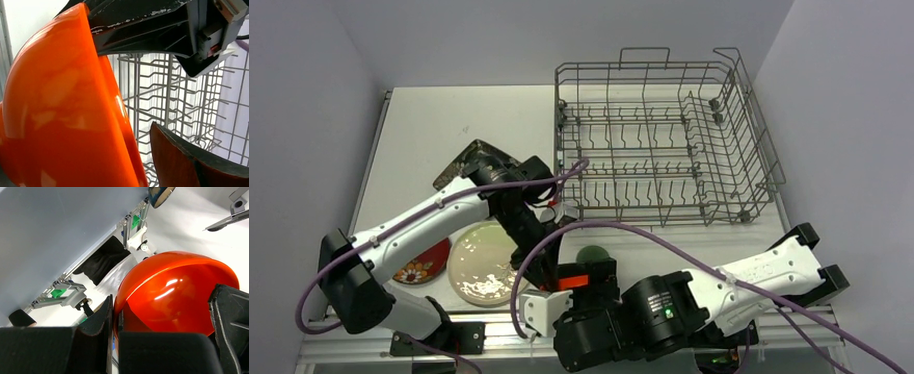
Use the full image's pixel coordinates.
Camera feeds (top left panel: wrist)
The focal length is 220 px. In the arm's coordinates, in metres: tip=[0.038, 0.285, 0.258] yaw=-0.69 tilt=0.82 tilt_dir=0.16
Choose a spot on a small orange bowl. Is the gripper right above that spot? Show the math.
Small orange bowl: pixel (53, 108)
Spot straight below the gripper: (3, 74)
Offset right in the picture ≈ -0.047 m, ignoring height (the point only appears right of the landing spot because of the viewpoint)
Offset up in the picture ≈ 0.039 m, ignoring height (the point only appears below the landing spot because of the viewpoint)
Picture right, in the arm's axes = (cos(yaw), sin(yaw)) = (cos(-0.69), sin(-0.69)) = (0.771, -0.637)
Picture up, in the arm's axes = (-sin(yaw), cos(yaw)) = (0.637, 0.771)
Move = offset right * picture right + offset up * picture up = -0.047 * (0.771, -0.637) + 0.039 * (0.637, 0.771) = (-0.011, 0.060) m
Goal = tip + move = (0.038, 0.285) + (-0.011, 0.060) = (0.027, 0.345) m
Length of the move = sqrt((-0.011)^2 + 0.060^2) = 0.061 m
Lined up (within 0.02 m)? 0.061 >= 0.02, so no
